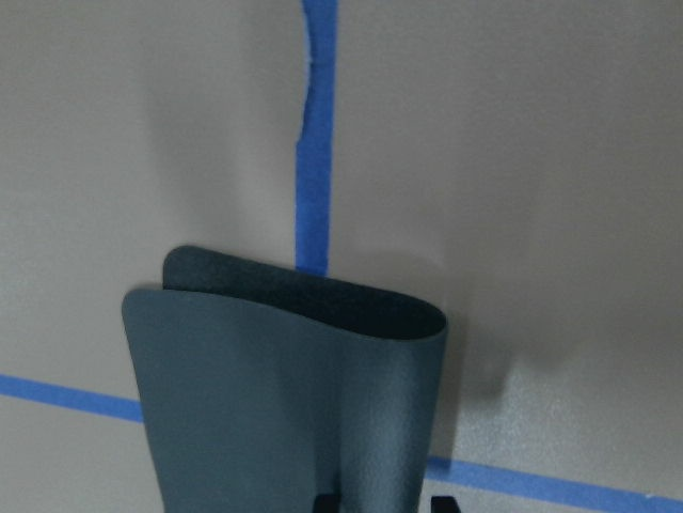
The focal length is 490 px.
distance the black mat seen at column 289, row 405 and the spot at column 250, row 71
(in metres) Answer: 0.103 metres
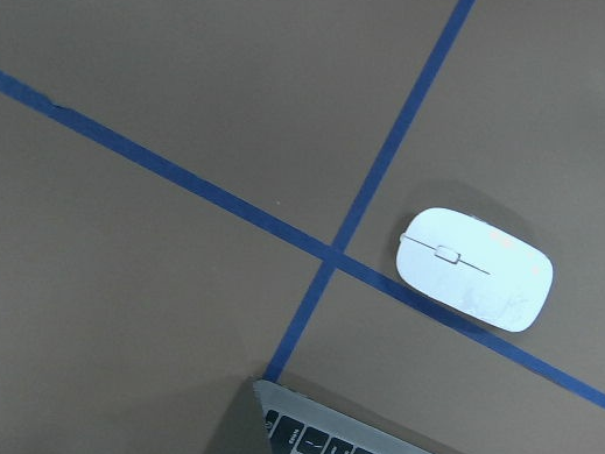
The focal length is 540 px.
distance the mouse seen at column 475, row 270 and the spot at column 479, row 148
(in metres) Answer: 0.084 metres
